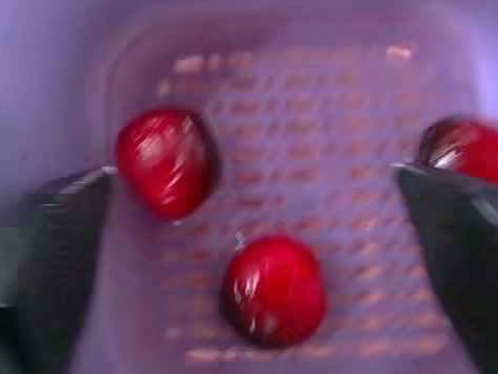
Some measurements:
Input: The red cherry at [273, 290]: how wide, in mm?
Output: 29 millimetres
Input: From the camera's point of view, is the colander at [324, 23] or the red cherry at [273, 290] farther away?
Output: the colander
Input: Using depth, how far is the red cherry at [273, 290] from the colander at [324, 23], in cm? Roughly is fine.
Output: 8 centimetres
